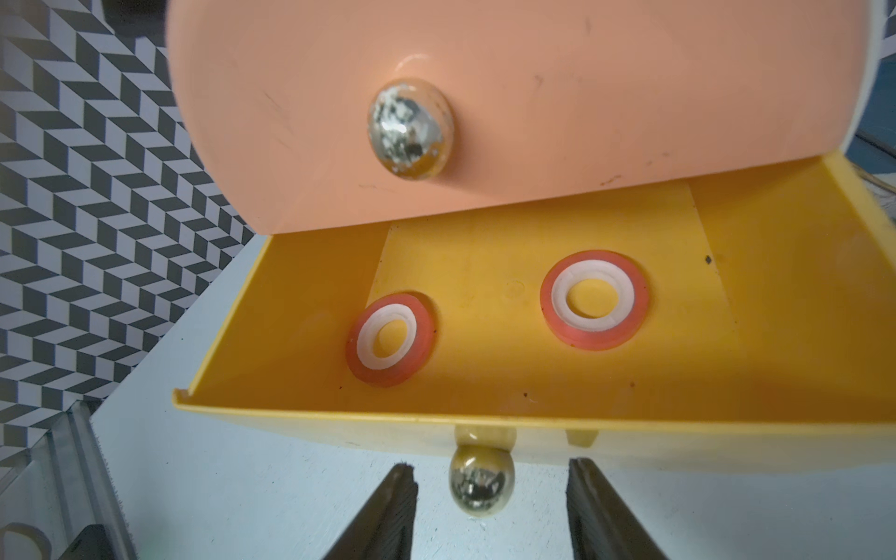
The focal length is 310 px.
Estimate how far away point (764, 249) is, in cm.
11.4
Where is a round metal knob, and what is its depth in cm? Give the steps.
Position in the image: (409, 117)
Opposite edges: (367, 129), (453, 129)
Size in the image = 453 - 367 = 86 px
True size ≈ 2.0 cm
Depth = focal length · true size / size in the image = 310 · 2.0 / 86 = 7.2 cm
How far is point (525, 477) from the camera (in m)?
0.219
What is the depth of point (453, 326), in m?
0.180
